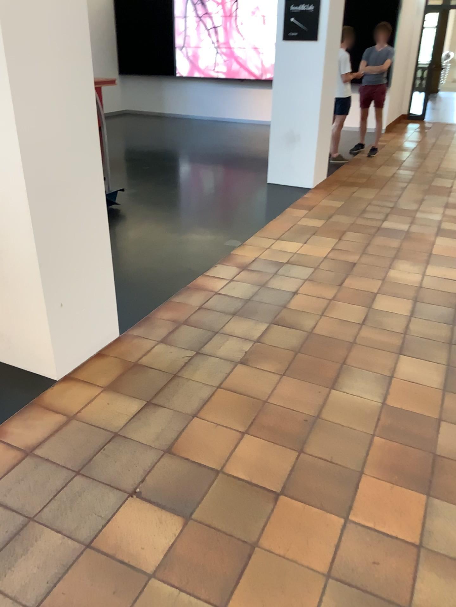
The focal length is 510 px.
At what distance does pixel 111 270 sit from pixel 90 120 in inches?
56.9

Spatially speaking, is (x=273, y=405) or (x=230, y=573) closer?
(x=230, y=573)

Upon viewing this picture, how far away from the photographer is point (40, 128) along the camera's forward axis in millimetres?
2129

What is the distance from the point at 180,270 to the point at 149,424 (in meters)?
1.75

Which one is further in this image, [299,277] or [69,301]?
[299,277]

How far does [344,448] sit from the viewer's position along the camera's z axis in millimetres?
2146

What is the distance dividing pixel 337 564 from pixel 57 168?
193 cm

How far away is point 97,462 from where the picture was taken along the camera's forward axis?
80.4 inches

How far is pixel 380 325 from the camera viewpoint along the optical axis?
3.12m

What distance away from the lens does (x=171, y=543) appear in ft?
5.63

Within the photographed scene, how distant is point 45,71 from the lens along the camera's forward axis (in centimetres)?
208

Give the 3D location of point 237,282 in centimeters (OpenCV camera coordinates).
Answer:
(8, -11, 366)

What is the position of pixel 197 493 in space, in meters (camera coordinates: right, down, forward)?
(-0.11, 0.74, 1.91)

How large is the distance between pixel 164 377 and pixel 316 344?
0.90 metres

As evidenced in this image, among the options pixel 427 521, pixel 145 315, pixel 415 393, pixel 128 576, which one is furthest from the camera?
pixel 145 315

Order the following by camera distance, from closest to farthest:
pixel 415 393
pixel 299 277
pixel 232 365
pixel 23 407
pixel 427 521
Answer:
pixel 427 521 → pixel 23 407 → pixel 415 393 → pixel 232 365 → pixel 299 277

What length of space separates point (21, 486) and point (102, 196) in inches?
55.8

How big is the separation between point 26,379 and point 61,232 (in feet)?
2.55

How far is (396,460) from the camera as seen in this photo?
6.88 ft

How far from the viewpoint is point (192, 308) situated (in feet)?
10.8

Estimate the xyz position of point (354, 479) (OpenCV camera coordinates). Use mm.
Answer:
(500, 719, 1997)

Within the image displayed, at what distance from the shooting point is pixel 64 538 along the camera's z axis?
1.72m

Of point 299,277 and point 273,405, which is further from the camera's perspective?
point 299,277
